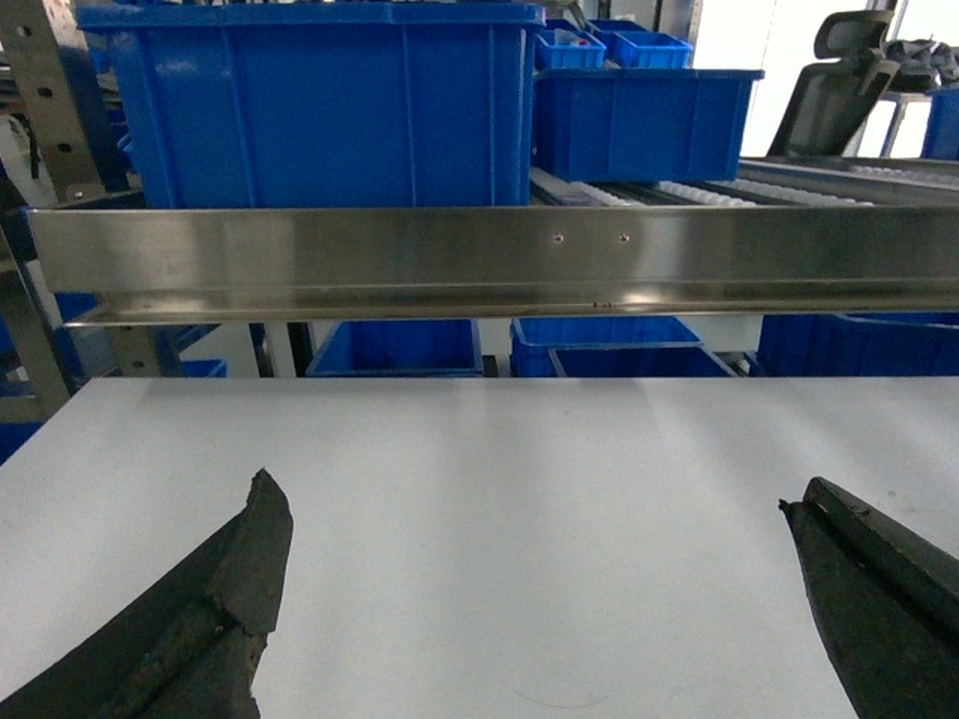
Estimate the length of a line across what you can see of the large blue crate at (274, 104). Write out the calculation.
True span: about 32.4 cm
Opposite edges: (125, 106), (531, 103)
Span in the image = sqrt((531 - 125)^2 + (106 - 103)^2) = 406 px
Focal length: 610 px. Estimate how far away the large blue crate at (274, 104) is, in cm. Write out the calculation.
Distance from the camera = focal length * true span / span in the image = 610 * 32.4 / 406 = 48.7 cm
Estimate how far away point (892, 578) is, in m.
0.077
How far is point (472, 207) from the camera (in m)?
0.508
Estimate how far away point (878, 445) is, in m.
0.539
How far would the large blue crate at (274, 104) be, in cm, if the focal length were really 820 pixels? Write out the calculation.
Distance from the camera = focal length * true span / span in the image = 820 * 32.4 / 406 = 65.4 cm
